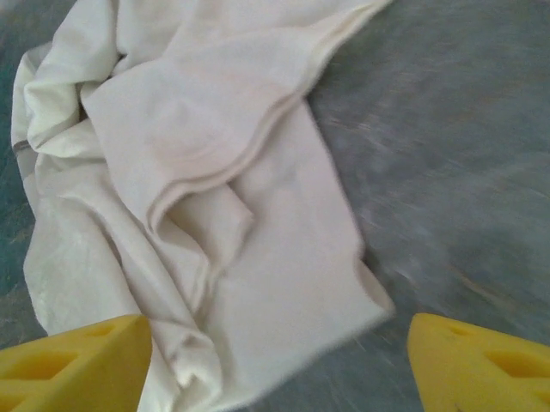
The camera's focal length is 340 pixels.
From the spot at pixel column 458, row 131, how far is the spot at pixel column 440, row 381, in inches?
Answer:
4.4in
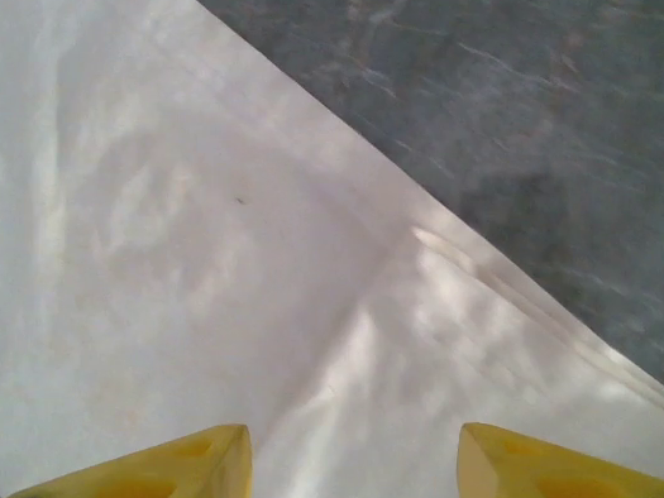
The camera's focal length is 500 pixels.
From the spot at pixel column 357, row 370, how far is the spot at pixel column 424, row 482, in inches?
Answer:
1.6in
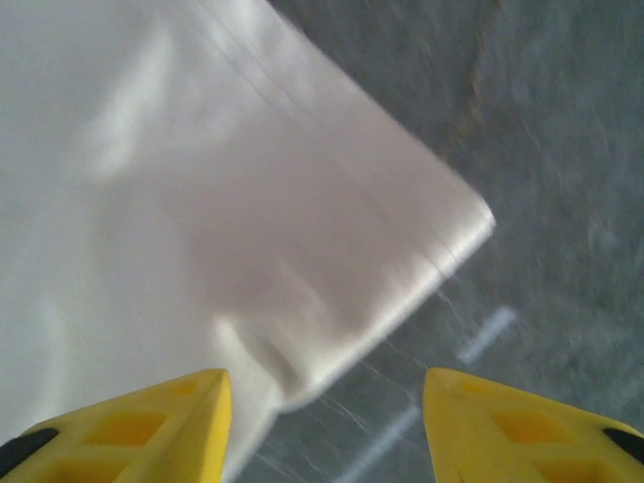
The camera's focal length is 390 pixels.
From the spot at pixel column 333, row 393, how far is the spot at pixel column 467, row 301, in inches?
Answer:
2.3in
